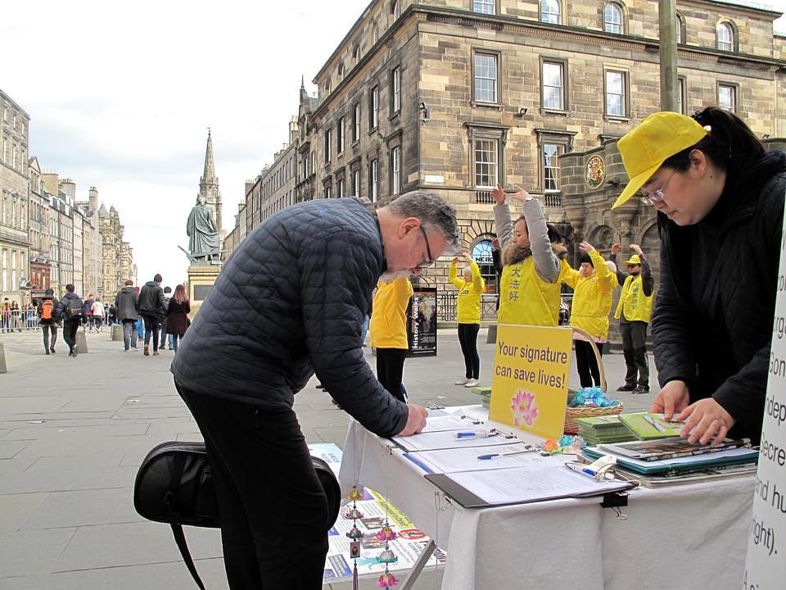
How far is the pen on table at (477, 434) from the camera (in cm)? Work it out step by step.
Edges: (456, 435), (499, 433)
Actual size ≈ 16.9 cm
Apparent size = √((499 - 456)² + (435 - 433)²) = 43 px
Focal length ≈ 670 px
Distance from the camera = focal length × actual size / apparent size = 670 × 16.9 / 43 = 263.3 cm
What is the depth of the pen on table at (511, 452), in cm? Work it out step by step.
Edges: (476, 457), (538, 447)
Actual size ≈ 21.2 cm
Apparent size = √((538 - 476)² + (457 - 447)²) = 63 px
Distance from the camera = focal length × actual size / apparent size = 670 × 21.2 / 63 = 225.5 cm
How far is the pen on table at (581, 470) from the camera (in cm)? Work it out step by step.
Edges: (565, 464), (597, 473)
Actual size ≈ 10.3 cm
Apparent size = √((597 - 565)² + (473 - 464)²) = 33 px
Distance from the camera = focal length × actual size / apparent size = 670 × 10.3 / 33 = 209.1 cm
